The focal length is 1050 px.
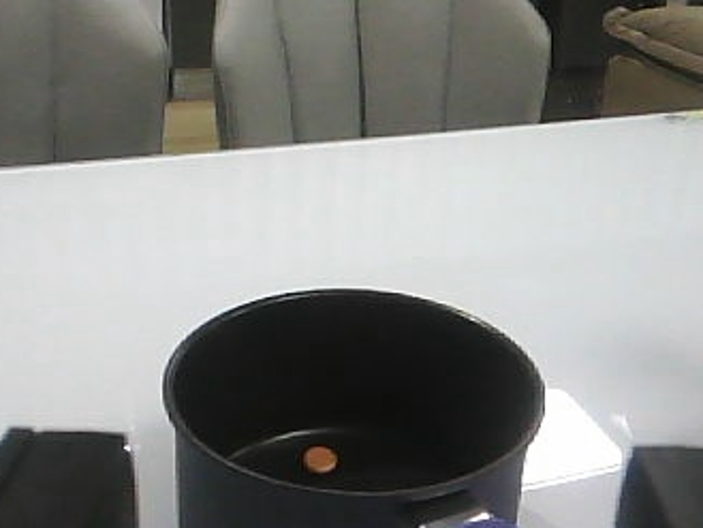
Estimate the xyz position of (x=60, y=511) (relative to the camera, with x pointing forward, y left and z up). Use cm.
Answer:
(9.5, 2.6, -2.2)

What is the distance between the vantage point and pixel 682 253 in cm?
81.3

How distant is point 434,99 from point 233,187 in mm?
631

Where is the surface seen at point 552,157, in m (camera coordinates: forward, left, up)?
(0.992, -0.191, 0.102)

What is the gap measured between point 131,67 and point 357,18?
335mm

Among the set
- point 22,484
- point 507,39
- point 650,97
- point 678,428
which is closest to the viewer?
point 22,484

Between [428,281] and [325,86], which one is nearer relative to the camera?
[428,281]

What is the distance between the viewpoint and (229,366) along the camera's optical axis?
1.703 ft

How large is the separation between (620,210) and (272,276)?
320 millimetres

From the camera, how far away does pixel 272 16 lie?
4.410 ft

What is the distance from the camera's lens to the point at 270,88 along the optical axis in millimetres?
1336

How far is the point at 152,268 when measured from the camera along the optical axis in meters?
0.746

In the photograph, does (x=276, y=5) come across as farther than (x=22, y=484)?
Yes

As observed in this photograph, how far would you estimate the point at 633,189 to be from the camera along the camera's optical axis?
0.928 metres

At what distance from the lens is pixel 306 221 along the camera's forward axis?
834mm

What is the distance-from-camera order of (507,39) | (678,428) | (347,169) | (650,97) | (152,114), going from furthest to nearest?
(650,97) → (507,39) → (152,114) → (347,169) → (678,428)

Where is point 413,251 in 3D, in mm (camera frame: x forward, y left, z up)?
(791, -47, 10)

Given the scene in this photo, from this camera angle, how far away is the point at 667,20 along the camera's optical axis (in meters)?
1.824

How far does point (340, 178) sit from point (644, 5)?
1.366 m

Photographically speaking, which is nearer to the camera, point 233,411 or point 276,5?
point 233,411

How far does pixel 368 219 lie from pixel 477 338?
34.7cm

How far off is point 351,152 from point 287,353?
0.465 m

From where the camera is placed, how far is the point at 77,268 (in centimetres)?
74.1
